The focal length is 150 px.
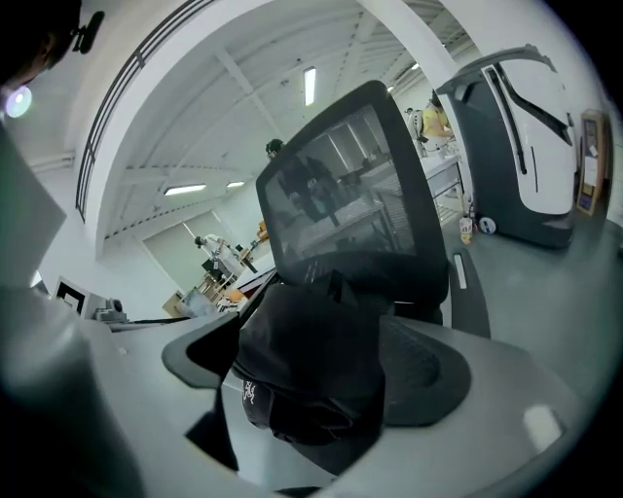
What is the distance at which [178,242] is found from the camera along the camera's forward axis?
3.55 meters

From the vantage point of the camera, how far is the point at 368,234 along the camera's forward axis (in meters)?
0.28

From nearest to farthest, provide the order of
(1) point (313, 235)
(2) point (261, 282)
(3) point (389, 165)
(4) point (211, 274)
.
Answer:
1. (3) point (389, 165)
2. (1) point (313, 235)
3. (2) point (261, 282)
4. (4) point (211, 274)

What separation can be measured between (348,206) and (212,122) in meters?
2.85

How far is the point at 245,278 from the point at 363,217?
127.7 cm

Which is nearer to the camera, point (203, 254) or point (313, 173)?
point (313, 173)

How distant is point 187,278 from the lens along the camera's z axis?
11.064ft

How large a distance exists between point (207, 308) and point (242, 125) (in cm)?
405.3

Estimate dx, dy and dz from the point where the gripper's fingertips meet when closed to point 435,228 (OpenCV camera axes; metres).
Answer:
(0.201, -0.079, 0.078)

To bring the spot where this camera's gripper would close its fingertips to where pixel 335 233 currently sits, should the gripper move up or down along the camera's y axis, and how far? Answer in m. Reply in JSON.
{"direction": "up", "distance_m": 0.079}

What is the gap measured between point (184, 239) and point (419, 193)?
540.4 cm

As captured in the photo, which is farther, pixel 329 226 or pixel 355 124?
pixel 329 226

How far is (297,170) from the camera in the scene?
0.37 meters

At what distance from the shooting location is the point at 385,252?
261 millimetres

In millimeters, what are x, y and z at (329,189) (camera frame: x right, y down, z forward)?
(46, -126, 319)

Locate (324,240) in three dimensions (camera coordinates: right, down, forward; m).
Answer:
(0.039, -0.011, 0.366)

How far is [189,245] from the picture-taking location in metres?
3.88

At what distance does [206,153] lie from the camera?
93.66 inches

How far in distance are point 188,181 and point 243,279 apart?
10.629 feet

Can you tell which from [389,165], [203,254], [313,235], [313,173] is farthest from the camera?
[203,254]

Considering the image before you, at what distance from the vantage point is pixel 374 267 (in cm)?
28.8

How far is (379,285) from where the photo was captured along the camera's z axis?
286 mm

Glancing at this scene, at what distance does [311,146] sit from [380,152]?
0.17 meters

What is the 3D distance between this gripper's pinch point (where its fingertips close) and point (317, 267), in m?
0.30

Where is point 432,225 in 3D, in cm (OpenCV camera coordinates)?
(19.0, -3.1, 18.7)

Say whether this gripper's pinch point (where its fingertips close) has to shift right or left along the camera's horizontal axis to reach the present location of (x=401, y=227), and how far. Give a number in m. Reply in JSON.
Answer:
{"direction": "right", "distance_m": 0.165}

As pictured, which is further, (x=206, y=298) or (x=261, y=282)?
(x=206, y=298)
